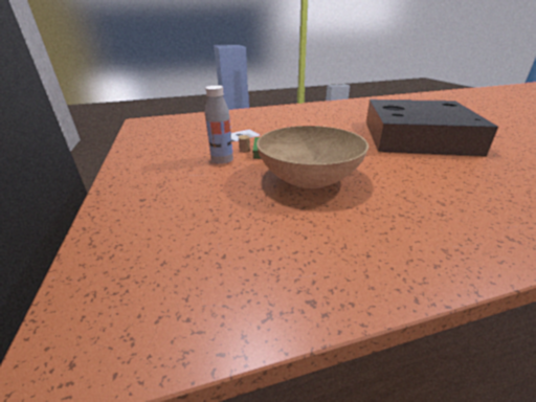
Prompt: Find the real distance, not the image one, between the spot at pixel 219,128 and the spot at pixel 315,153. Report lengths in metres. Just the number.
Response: 0.186

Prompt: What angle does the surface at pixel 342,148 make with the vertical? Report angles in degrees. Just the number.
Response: 33

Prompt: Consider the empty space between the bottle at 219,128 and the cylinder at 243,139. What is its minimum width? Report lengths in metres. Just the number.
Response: 0.027

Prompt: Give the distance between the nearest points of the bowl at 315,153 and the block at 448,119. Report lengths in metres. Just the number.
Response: 0.101

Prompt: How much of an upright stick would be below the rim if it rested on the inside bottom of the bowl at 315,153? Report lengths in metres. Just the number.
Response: 0.063

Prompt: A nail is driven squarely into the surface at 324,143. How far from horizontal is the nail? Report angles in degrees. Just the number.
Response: 34

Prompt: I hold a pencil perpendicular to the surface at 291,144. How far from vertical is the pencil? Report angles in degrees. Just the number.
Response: 54

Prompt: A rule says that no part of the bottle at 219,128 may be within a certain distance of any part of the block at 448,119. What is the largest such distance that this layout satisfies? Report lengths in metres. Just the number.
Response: 0.299

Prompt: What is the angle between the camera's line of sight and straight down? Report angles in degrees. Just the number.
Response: 58

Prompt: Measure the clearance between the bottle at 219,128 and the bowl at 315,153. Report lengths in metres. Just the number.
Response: 0.076

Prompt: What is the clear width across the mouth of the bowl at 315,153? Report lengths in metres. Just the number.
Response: 0.174

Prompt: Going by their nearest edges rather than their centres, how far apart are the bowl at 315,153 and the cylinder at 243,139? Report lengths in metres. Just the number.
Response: 0.086

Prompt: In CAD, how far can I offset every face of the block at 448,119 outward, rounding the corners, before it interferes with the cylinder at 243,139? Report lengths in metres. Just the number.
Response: 0.267

